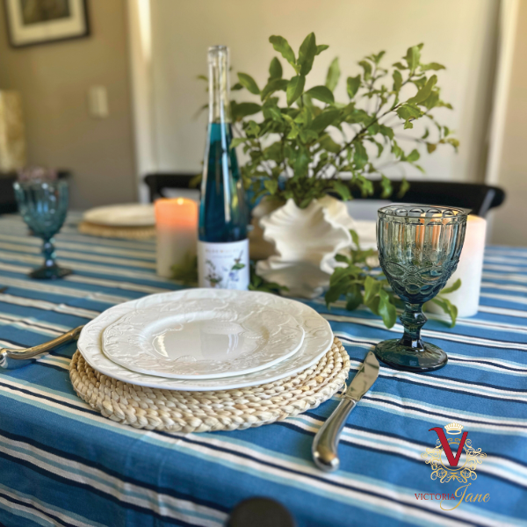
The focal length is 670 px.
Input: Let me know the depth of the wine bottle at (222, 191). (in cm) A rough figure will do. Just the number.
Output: 102
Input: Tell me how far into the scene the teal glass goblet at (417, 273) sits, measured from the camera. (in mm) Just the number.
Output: 775
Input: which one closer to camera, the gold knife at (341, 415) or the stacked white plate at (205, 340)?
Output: gold knife
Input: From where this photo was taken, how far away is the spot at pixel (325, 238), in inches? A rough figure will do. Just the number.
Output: 40
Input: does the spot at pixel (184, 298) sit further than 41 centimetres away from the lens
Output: Yes.
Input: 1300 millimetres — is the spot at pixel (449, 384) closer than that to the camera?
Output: Yes.
